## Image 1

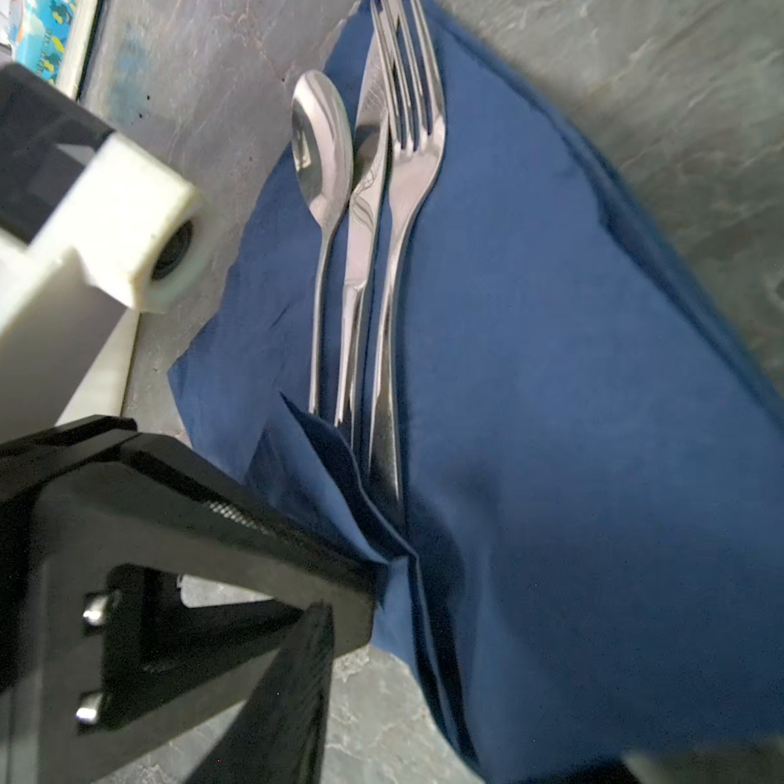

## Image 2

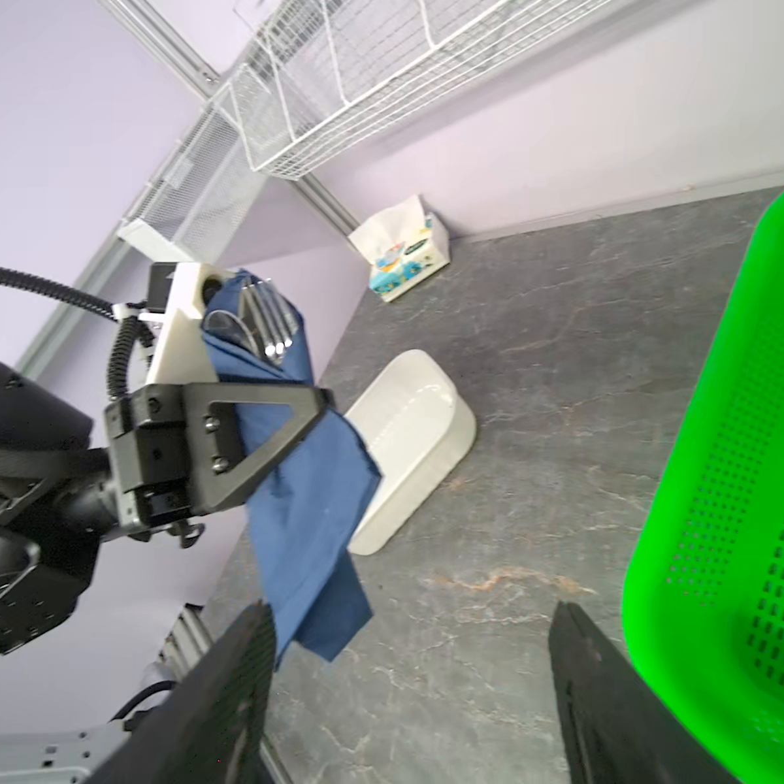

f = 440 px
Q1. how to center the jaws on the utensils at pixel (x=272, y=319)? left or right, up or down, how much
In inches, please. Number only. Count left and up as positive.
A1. (2.9, 0.2)

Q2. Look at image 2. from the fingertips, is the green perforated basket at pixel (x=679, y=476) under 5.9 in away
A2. No.

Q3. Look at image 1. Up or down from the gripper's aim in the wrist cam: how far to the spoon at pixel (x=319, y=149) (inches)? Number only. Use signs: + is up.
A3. 3.3

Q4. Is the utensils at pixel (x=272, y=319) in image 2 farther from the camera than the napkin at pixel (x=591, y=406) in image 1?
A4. Yes.

